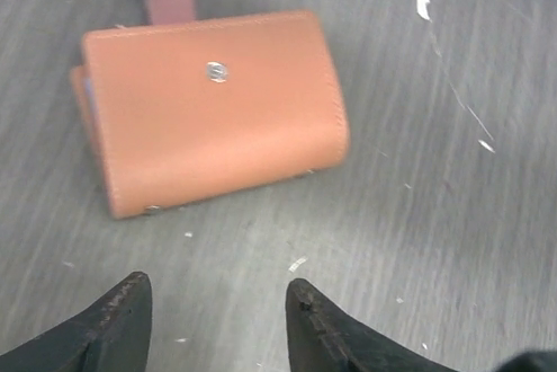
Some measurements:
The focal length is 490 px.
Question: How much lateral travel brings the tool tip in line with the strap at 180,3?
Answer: Left: 1.8 cm.

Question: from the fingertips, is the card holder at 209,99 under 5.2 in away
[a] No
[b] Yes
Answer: b

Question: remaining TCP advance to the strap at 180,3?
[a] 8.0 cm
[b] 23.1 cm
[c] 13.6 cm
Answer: c

